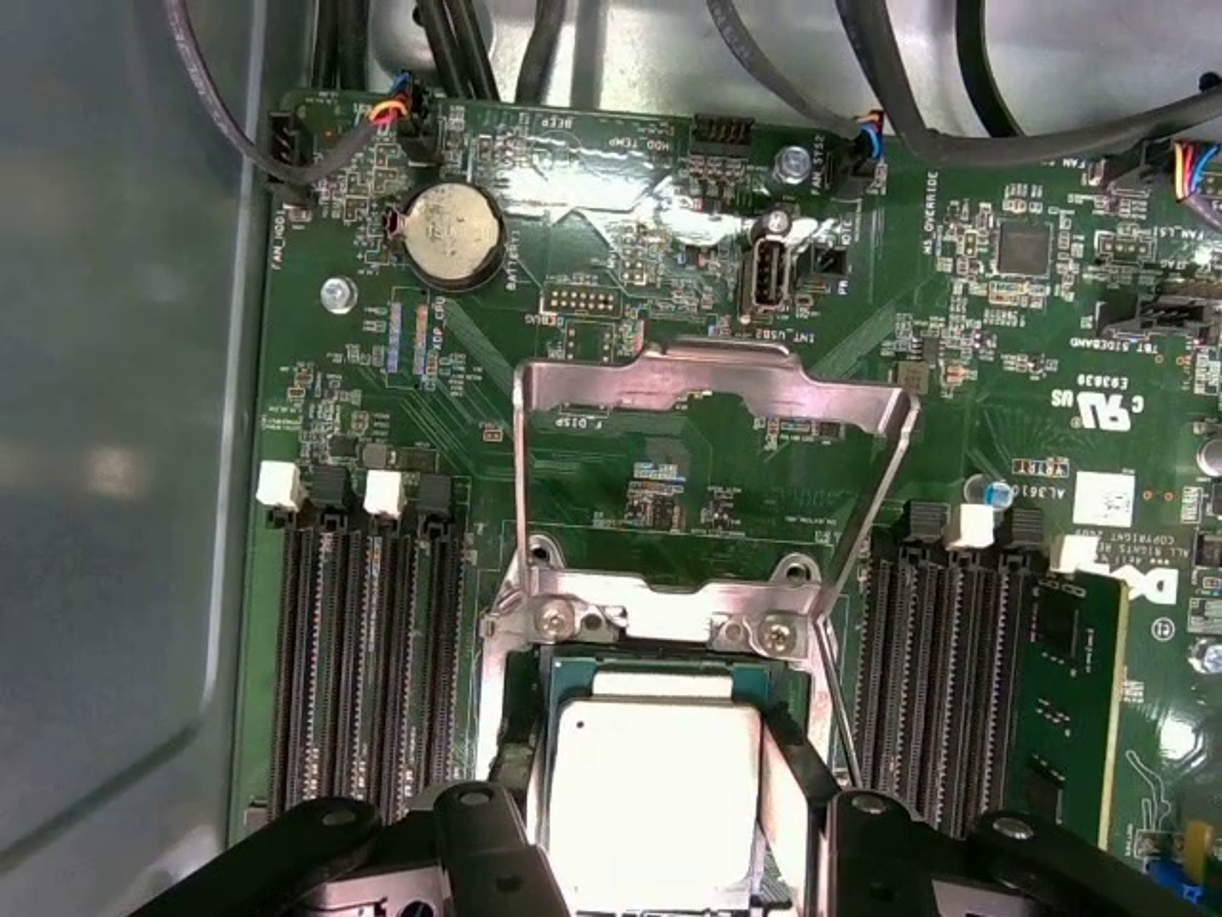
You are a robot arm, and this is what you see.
Between the cpu cover and the round coin battery, the one lying at greater depth is the round coin battery.
The true width of the round coin battery is 2.2cm.
